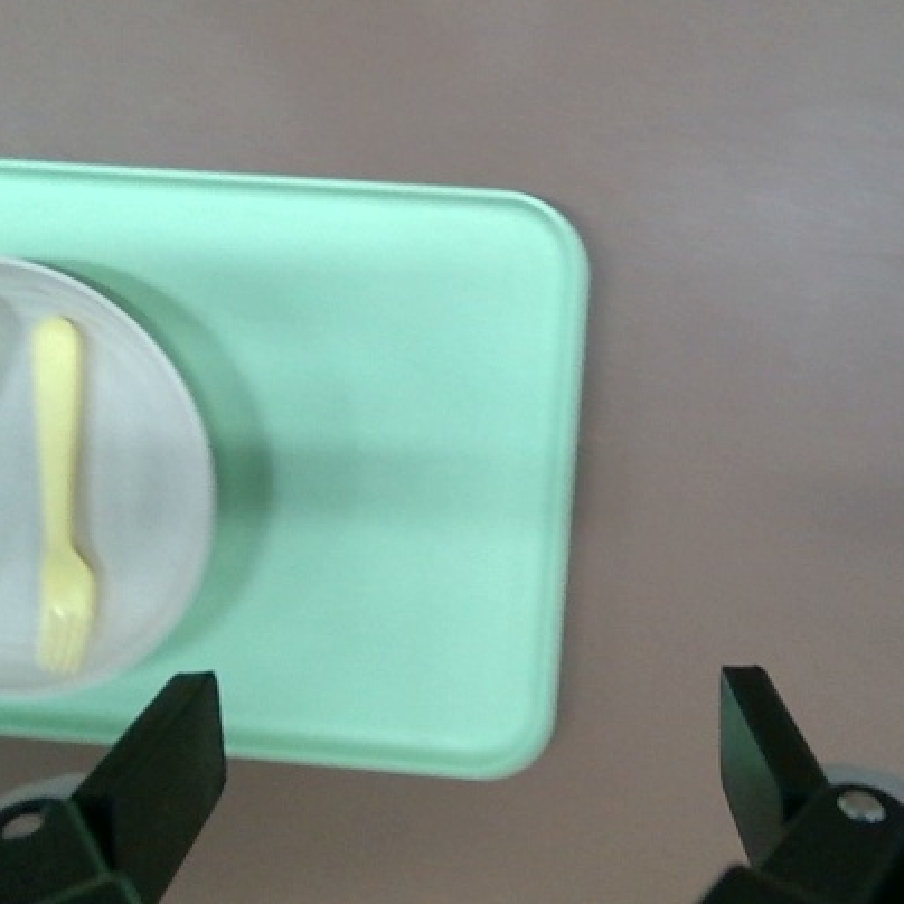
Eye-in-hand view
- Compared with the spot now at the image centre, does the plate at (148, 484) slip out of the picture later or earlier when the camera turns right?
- earlier
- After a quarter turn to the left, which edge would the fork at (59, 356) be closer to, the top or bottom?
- bottom
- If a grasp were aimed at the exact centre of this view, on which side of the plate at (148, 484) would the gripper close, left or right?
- right
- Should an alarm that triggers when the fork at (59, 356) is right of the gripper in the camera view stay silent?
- yes
